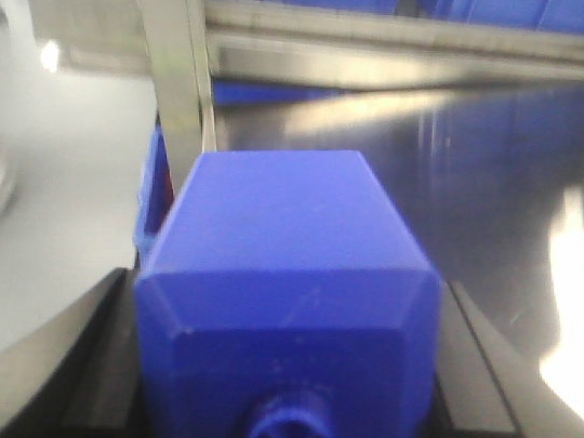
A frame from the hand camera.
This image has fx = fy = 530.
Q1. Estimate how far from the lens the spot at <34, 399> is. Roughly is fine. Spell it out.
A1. sixty-eight millimetres

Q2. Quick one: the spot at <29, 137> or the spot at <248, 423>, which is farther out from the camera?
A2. the spot at <29, 137>

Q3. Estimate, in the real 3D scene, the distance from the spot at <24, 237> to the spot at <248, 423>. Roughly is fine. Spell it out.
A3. one thousand seven hundred twenty-four millimetres

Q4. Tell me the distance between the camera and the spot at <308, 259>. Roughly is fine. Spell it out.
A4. seventy-eight millimetres

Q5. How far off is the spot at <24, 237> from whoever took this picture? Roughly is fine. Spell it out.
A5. one thousand six hundred two millimetres

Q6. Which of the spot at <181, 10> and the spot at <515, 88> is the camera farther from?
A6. the spot at <515, 88>

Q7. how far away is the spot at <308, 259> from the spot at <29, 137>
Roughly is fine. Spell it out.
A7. two thousand two hundred sixteen millimetres

